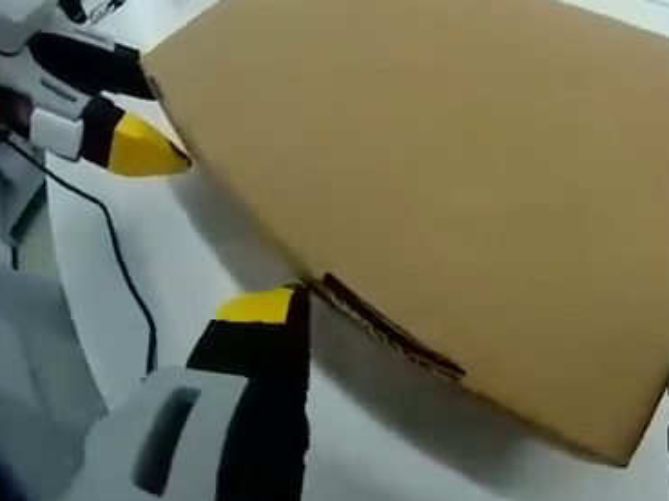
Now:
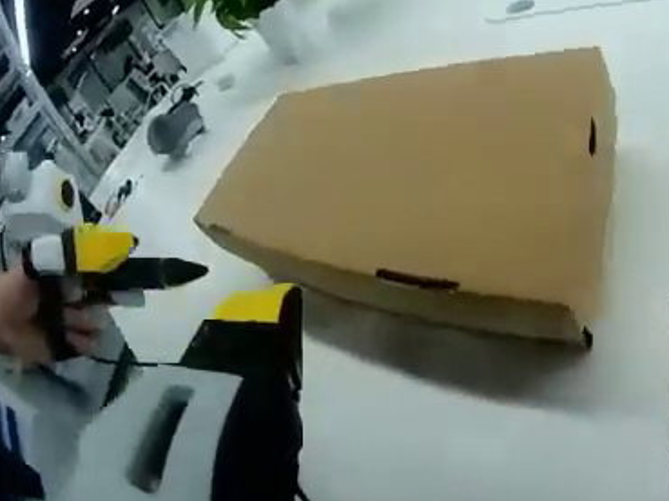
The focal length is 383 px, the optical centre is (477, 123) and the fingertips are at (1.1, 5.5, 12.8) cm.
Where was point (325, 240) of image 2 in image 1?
[267, 174]
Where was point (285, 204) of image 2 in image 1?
[240, 87]
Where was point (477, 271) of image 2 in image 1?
[487, 354]
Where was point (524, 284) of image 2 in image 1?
[549, 409]
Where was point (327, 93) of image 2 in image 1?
out of view
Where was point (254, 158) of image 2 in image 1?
[236, 9]
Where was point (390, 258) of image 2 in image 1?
[356, 263]
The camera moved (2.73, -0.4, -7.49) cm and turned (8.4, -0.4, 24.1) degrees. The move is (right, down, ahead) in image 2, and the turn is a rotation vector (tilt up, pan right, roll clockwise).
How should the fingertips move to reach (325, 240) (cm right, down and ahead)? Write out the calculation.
In image 1: (267, 174)
Lens distortion: large, but it has little effect on this depth
Corrected for the turn = (267, 174) rotated by (-8.4, 0.4, -24.1) degrees = (313, 317)
Parallax in y = 317 - 240 = 77 px
Pixels from centre = 317 - 123 = 194 px
Depth = (focal length × move down - pixels from centre × move ahead) / parallax = (383 × (-0.4) - 194 × (-7.49)) / 77 = (-153.2 - (-1453.06)) / 77 = 1299.86 / 77 = 16.9 cm
Right of the camera ≈ -7.4 cm
Down from the camera ≈ 5.7 cm
Offset = (right, down, depth) - fingertips = (-7.4, 5.7, 16.9) - (1.1, 5.5, 12.8) = (-8.5, 0.2, 4.1) cm
Is that point where the fingertips would close? no
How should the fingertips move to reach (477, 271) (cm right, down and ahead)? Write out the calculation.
In image 1: (487, 354)
Lens distortion: large, but it has little effect on this depth
Corrected for the turn = (487, 354) rotated by (-8.4, 0.4, -24.1) degrees = (607, 409)
Parallax in y = 409 - 271 = 138 px
Pixels from centre = 409 - 123 = 286 px
Depth = (focal length × move down - pixels from centre × move ahead) / parallax = (383 × (-0.4) - 286 × (-7.49)) / 138 = (-153.2 - (-2142.14)) / 138 = 1988.94 / 138 = 14.4 cm
Right of the camera ≈ 0.0 cm
Down from the camera ≈ 5.9 cm
Offset = (right, down, depth) - fingertips = (0.0, 5.9, 14.4) - (1.1, 5.5, 12.8) = (-1.1, 0.4, 1.6) cm
Is that point where the fingertips would close? no
